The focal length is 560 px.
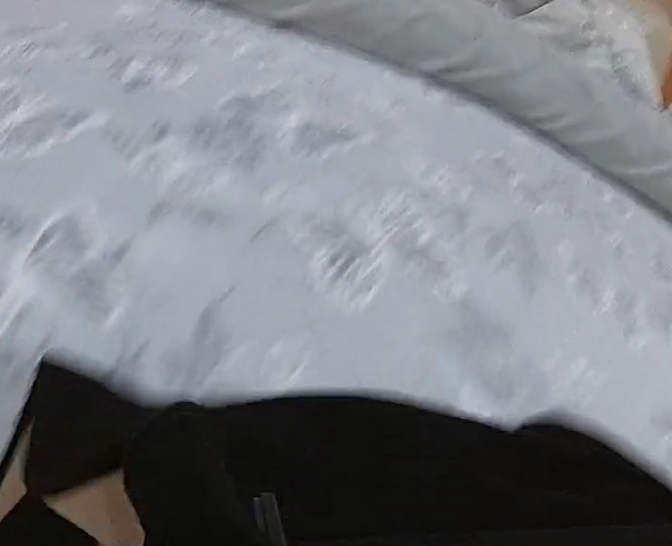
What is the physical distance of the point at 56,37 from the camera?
0.54m

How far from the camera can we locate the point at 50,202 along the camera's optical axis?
345 millimetres

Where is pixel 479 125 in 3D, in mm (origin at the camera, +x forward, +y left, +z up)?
(778, -214, 217)

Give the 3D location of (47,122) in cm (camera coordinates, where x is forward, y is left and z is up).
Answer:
(41.2, 23.3, 13.6)

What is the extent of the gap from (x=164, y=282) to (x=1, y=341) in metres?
0.11

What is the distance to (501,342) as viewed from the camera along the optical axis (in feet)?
1.41

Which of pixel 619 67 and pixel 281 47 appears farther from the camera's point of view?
pixel 619 67

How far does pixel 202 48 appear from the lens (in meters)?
0.63

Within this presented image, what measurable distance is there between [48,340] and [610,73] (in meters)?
1.41

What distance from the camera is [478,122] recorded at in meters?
0.79

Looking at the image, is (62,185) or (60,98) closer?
(62,185)

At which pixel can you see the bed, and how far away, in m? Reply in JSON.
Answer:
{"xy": [128, 215], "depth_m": 0.364}

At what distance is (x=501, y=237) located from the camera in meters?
0.55

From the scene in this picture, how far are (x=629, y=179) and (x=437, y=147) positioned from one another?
475mm

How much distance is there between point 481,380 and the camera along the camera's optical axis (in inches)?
15.22

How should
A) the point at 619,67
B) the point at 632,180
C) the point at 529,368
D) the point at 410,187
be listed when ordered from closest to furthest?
the point at 529,368 < the point at 410,187 < the point at 632,180 < the point at 619,67

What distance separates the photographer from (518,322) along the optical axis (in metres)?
0.46

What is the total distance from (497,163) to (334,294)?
407mm
